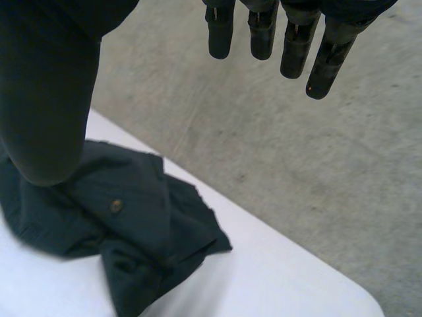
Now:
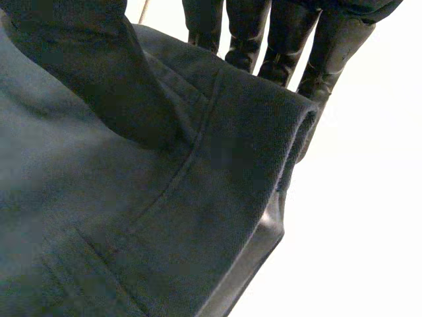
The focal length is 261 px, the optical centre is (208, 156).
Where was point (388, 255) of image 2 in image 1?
[264, 244]
